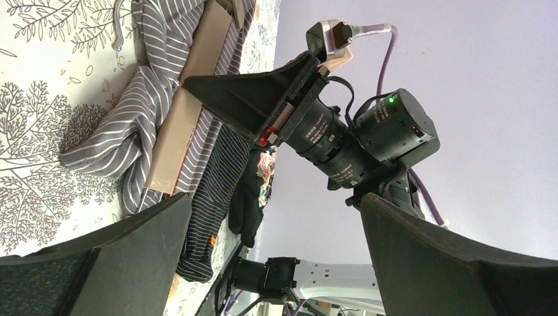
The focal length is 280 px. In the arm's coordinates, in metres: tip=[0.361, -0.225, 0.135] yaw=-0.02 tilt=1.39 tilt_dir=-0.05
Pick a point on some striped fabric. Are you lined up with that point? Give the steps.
Striped fabric: pixel (113, 156)
Spot straight below the gripper: (61, 162)
Gap right in the picture: about 0.025 m
Gap up in the picture: about -0.022 m (measured in the arm's xy plane; from this camera angle, the point appears above the landing spot)
Picture right, in the arm's axes = (cos(yaw), sin(yaw)) = (cos(-0.02), sin(-0.02)) = (1.000, -0.020)
Picture up, in the arm's axes = (-sin(yaw), cos(yaw)) = (0.020, 1.000)
Move = gap right * picture right + gap up * picture up = 0.025 * (1.000, -0.020) + (-0.022) * (0.020, 1.000) = (0.025, -0.022) m
New position = tip + move = (0.361, -0.225) + (0.025, -0.022) = (0.386, -0.247) m
Length of the move = sqrt(0.025^2 + (-0.022)^2) = 0.033 m
Lined up (within 0.02 m)? 0.033 >= 0.02, so no
